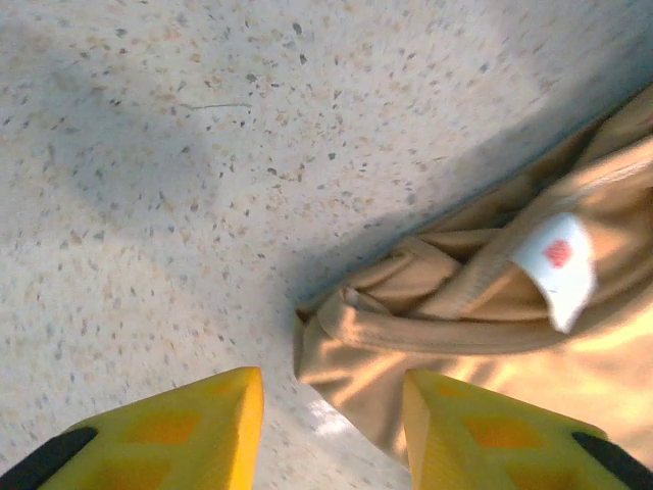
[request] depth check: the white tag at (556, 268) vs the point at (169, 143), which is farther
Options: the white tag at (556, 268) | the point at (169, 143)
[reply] the point at (169, 143)
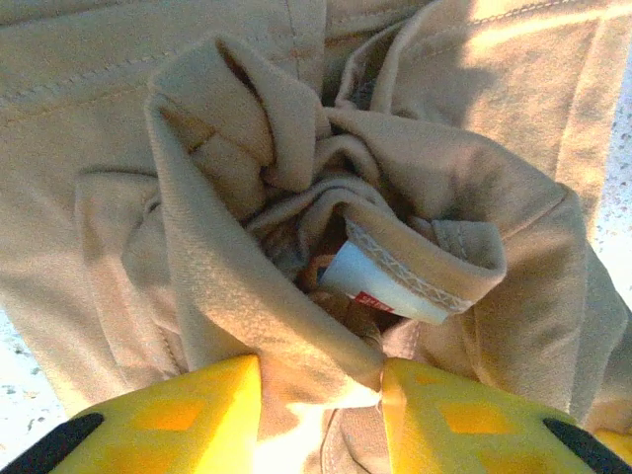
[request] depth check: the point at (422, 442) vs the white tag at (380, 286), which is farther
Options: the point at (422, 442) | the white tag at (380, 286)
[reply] the white tag at (380, 286)
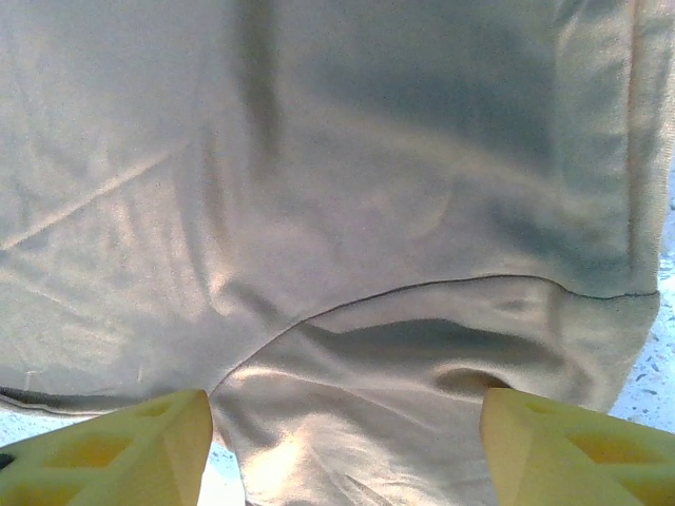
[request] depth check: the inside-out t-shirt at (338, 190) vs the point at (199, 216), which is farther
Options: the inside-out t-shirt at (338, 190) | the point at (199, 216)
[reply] the point at (199, 216)
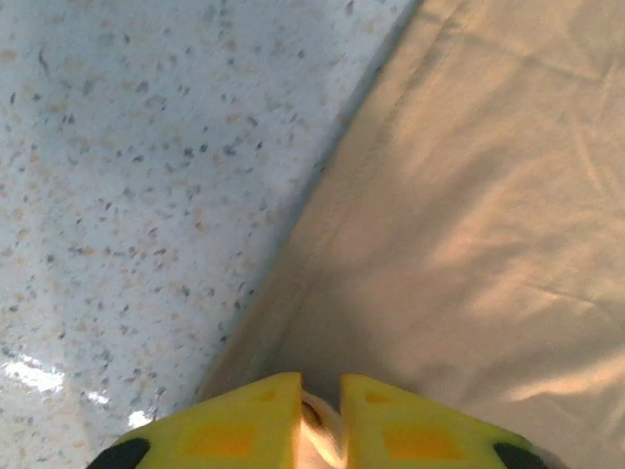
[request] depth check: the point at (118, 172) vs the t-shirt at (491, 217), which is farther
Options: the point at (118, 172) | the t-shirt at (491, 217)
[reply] the t-shirt at (491, 217)
